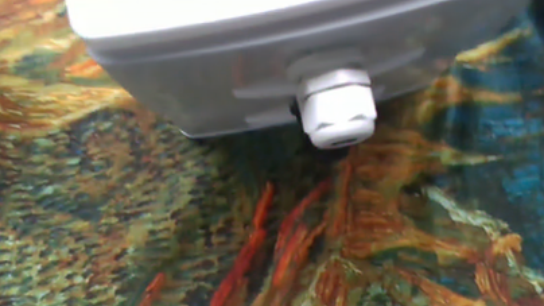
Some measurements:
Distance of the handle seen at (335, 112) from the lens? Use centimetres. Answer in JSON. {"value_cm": 22.7}
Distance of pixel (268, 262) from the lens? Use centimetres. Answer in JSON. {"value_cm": 38.6}
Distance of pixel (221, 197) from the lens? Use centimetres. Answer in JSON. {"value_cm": 39.3}
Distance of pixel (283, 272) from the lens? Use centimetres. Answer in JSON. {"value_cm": 38.5}
